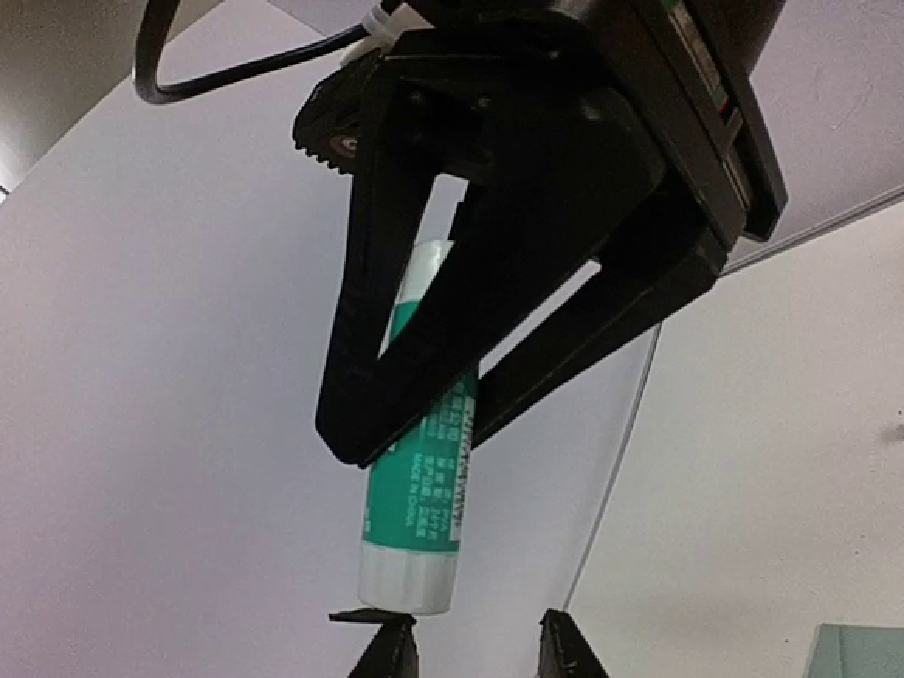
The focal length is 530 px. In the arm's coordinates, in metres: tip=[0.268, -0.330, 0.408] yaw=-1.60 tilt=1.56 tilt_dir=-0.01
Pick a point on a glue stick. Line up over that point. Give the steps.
Glue stick: pixel (411, 536)
Spot straight below the gripper: (480, 636)
Gap right in the picture ≈ 0.009 m (as if seen from straight overhead; perspective puts the point's pixel left of the landing spot)
Gap up in the picture ≈ 0.007 m
Picture right, in the arm's axes = (cos(yaw), sin(yaw)) = (cos(-1.60), sin(-1.60)) = (-0.029, -1.000)
Picture up, in the arm's axes = (-sin(yaw), cos(yaw)) = (1.000, -0.029)
Move = gap right * picture right + gap up * picture up = 0.009 * (-0.029, -1.000) + 0.007 * (1.000, -0.029) = (0.007, -0.009) m
Goal = tip + move = (0.268, -0.330) + (0.007, -0.009) = (0.275, -0.339) m
Distance to move = sqrt(0.007^2 + (-0.009)^2) = 0.011 m
Lined up before moving (within 0.02 m)? 0.011 < 0.02, so yes
